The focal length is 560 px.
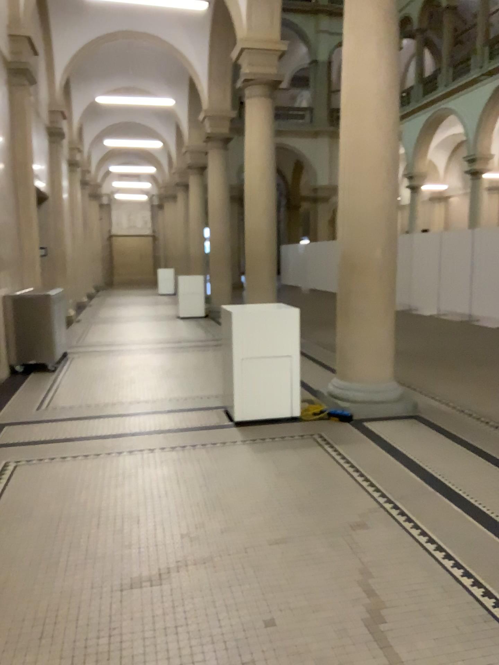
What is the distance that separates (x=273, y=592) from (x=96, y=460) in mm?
2020

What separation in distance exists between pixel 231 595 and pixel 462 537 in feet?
4.13

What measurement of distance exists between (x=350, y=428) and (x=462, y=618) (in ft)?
7.91

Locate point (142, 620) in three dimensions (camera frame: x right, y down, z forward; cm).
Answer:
(-44, 118, 227)

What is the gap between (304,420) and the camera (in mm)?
4867

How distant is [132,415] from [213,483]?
5.11 feet

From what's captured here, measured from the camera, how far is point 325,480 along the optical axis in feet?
11.9

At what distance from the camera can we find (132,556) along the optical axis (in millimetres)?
2750

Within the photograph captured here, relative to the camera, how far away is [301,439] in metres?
4.42

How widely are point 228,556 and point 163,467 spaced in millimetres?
1246

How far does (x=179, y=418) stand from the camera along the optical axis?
491 cm

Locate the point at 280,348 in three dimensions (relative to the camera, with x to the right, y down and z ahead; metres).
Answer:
(0.26, 0.15, 4.88)

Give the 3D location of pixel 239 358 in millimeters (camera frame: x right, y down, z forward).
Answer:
(-98, 240, 4793)

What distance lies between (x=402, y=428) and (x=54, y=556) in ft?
9.46

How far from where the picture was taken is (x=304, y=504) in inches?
130

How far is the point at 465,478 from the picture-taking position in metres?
3.62

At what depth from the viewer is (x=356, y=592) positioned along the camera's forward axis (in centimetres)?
243

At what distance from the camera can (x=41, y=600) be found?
2414 mm
